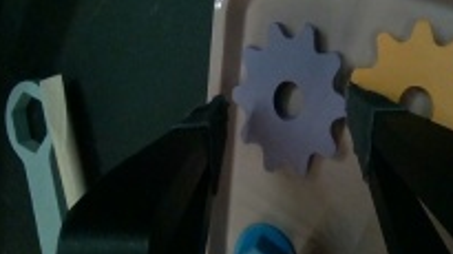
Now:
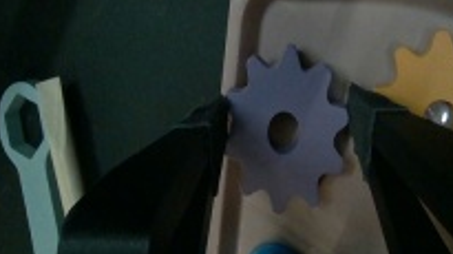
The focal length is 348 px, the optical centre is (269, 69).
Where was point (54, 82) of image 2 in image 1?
[56, 80]
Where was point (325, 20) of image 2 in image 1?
[305, 10]
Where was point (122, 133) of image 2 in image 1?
[120, 126]
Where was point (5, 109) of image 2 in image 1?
[12, 107]
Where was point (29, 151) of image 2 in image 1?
[35, 146]
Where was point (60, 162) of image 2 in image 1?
[63, 154]
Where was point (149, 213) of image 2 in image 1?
on the gripper
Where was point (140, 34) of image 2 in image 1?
[135, 31]
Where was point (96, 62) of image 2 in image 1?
[95, 60]
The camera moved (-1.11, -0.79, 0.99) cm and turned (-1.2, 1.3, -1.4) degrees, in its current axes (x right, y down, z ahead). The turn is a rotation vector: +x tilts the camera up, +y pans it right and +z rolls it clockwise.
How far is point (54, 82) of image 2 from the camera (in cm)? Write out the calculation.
Same point in image 1: (56, 80)
Lens distortion: small
With the camera's turn undone = (56, 80) rotated by (1.2, -1.3, 1.4) degrees = (45, 67)
Parallax in y = 67 - 82 = -15 px
Pixels from centre = 67 - 69 = -2 px
Depth = (focal length * move down - pixels from centre * move ahead) / parallax = (348 * (-0.79) - (-2) * 0.99) / (-15) = (-274.92 - (-1.98)) / (-15) = -272.94 / (-15) = 18.2 cm
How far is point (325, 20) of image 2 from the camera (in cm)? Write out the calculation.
Same point in image 1: (305, 10)
Lens distortion: small, but non-square pixels can throw off triangulation
Estimated depth: about 15.1 cm
